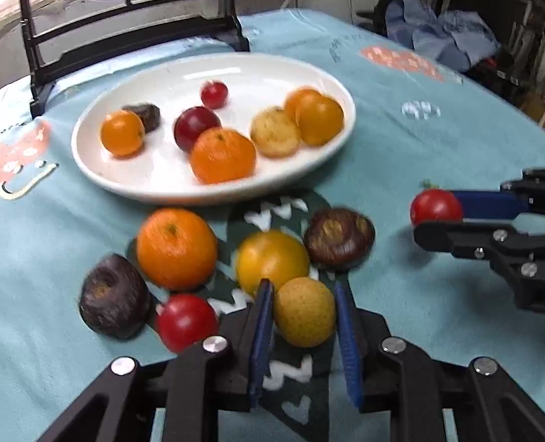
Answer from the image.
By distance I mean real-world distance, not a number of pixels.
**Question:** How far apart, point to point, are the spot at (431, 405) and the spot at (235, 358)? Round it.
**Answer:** 5 cm

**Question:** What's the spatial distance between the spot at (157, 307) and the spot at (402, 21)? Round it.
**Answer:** 126 cm

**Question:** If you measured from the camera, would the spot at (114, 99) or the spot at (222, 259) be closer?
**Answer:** The spot at (222, 259)

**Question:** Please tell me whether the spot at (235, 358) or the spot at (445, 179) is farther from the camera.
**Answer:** The spot at (445, 179)

